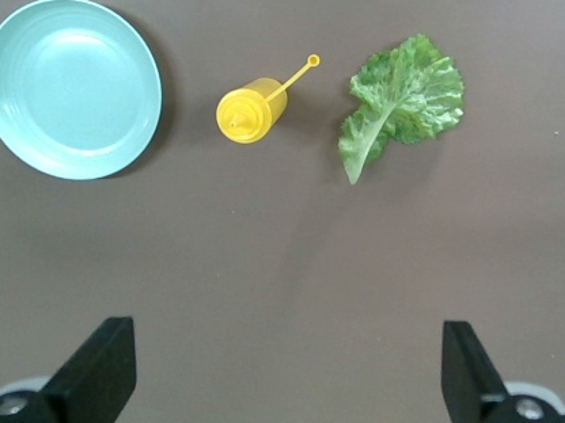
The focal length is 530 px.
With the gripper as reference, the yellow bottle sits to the left.
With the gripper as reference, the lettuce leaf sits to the right.
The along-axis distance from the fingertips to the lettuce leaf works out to forty-two centimetres.
